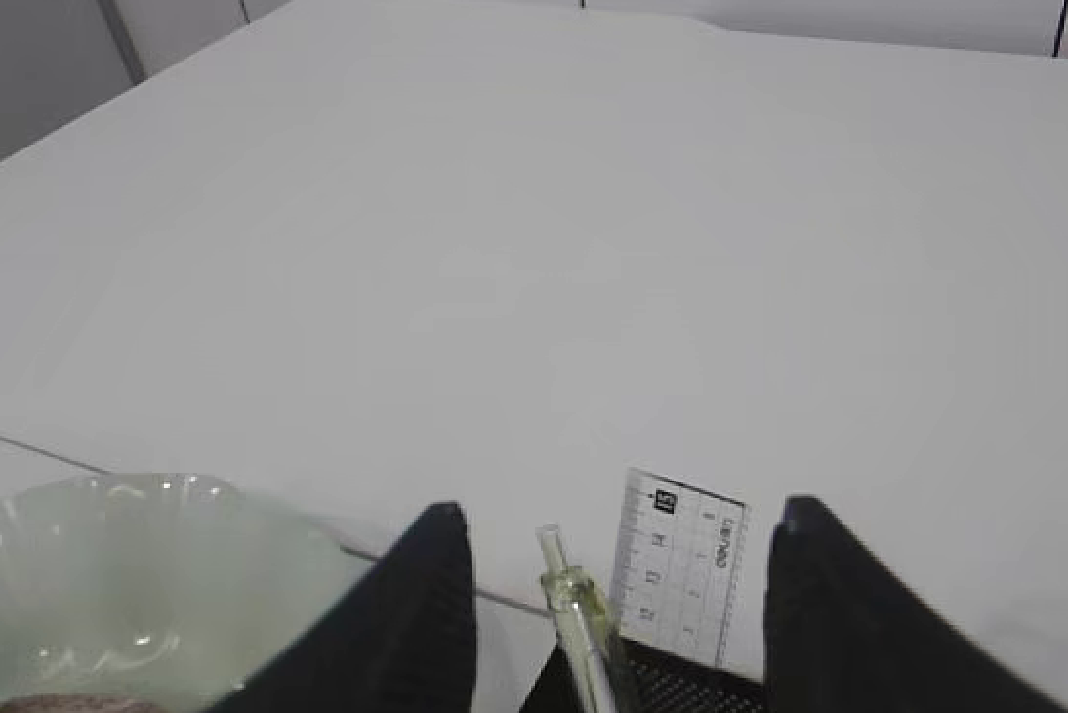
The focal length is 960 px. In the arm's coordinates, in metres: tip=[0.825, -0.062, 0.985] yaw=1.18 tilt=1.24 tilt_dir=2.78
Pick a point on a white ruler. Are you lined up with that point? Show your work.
White ruler: pixel (680, 561)
Where the gripper would land if lowered straight down: below the image
Error right in the image ≈ 0.009 m
Error up in the image ≈ 0.051 m
Image right, in the arm's axes = (cos(yaw), sin(yaw)) = (cos(1.18), sin(1.18)) = (0.381, 0.925)
Image up, in the arm's axes = (-sin(yaw), cos(yaw)) = (-0.925, 0.381)
Move = error right × image right + error up × image up = 0.009 × (0.381, 0.925) + 0.051 × (-0.925, 0.381) = (-0.044, 0.028) m
New position = tip + move = (0.825, -0.062) + (-0.044, 0.028) = (0.781, -0.034) m
Distance to move = √((-0.044)² + 0.028²) = 0.052 m
Lined up (within 0.02 m)? 0.052 ≥ 0.02, so no
